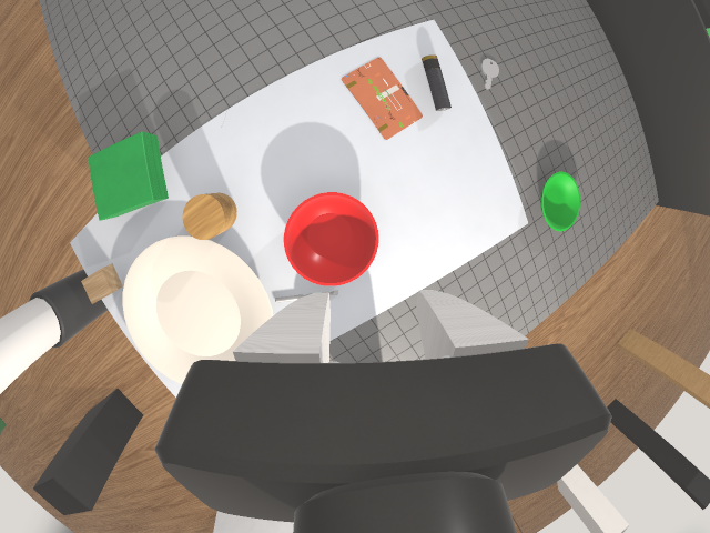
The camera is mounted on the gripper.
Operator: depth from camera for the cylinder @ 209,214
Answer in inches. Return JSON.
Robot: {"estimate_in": 10.0}
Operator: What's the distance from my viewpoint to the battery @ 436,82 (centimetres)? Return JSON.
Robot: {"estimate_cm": 28.2}
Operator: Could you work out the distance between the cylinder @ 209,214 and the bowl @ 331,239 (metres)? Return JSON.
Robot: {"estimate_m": 0.130}
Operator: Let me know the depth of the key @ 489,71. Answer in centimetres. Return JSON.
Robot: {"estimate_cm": 29.8}
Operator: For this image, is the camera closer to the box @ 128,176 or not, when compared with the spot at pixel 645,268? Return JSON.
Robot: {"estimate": true}
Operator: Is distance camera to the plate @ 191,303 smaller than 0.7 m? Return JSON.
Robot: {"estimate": true}
